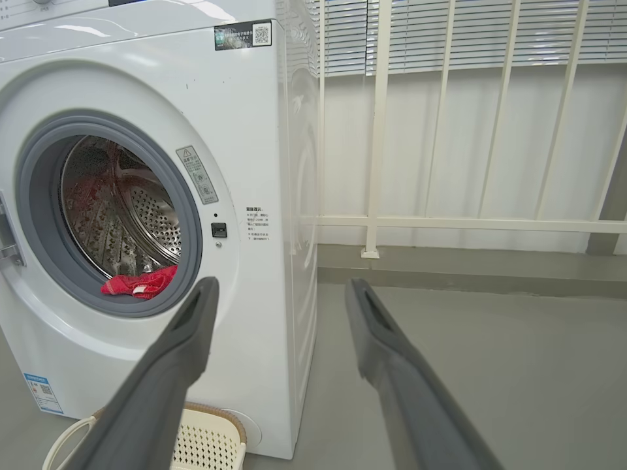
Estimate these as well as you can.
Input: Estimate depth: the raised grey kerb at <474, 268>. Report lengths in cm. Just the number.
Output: 135
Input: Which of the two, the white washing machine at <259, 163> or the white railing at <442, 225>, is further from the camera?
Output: white railing
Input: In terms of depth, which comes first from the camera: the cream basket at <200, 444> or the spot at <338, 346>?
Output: cream basket at <200, 444>
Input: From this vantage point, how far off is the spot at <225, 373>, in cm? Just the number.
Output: 53
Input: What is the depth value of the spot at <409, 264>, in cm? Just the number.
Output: 139
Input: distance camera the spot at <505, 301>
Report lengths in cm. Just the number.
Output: 125
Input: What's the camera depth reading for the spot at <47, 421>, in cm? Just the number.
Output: 65
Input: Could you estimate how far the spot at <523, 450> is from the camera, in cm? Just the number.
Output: 65
